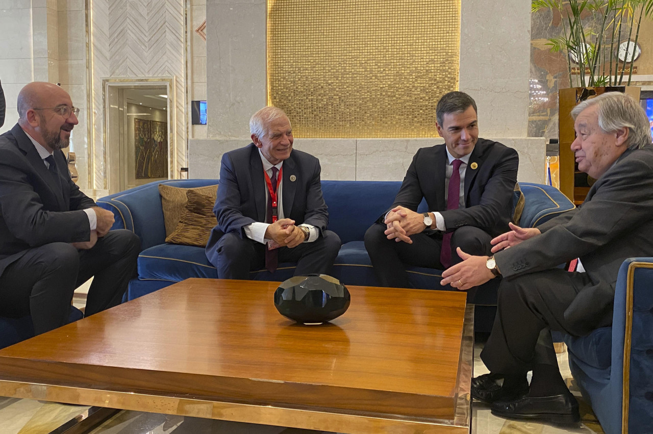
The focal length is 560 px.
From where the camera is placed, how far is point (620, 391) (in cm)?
145

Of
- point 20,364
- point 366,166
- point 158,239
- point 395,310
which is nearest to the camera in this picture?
point 20,364

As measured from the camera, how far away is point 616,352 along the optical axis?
147 cm

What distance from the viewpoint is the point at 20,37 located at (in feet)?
29.7

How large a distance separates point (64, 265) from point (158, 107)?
891 centimetres

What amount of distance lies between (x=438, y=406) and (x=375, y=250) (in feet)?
5.31

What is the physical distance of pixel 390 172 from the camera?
163 inches

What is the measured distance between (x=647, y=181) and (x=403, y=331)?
879mm

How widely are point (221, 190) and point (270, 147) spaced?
338 millimetres

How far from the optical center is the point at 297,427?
1.10 m

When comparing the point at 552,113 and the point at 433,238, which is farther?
the point at 552,113

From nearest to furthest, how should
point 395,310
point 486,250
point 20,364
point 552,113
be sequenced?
point 20,364, point 395,310, point 486,250, point 552,113

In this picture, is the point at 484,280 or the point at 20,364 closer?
the point at 20,364

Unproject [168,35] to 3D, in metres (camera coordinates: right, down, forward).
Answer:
(-2.59, -2.97, 9.16)

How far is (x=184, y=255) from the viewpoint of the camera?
2.91 m

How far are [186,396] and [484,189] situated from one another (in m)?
1.99

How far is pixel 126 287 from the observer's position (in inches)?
103

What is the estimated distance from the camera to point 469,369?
1342mm

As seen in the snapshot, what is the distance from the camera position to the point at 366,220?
3.28m

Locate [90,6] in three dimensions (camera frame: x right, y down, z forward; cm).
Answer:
(-389, -347, 920)

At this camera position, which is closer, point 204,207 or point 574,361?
point 574,361

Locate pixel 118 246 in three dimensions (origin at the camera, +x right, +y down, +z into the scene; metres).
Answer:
(-0.93, 0.13, 2.51)

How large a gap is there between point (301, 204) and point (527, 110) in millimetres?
1935
